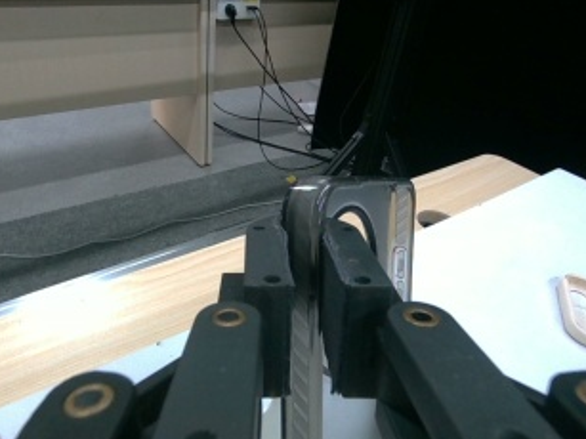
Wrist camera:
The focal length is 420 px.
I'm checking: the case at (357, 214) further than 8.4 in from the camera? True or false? false
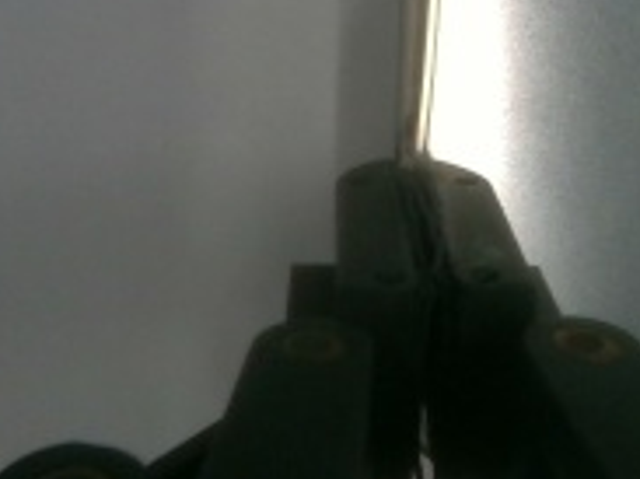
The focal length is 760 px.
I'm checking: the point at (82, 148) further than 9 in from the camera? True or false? false
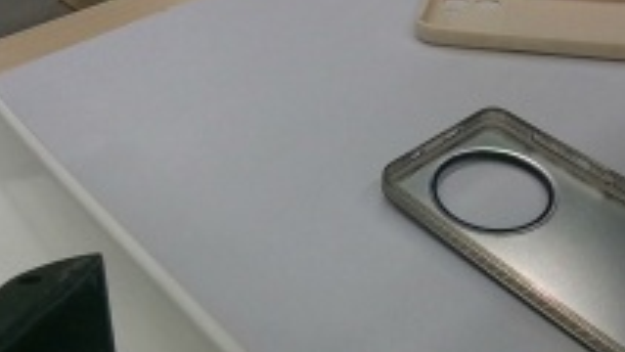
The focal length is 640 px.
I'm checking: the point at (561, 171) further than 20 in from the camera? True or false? false
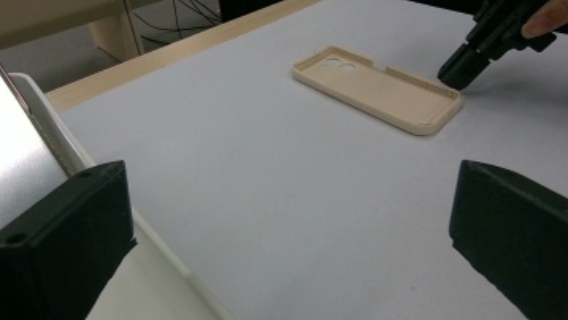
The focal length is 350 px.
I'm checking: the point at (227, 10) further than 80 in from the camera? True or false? false
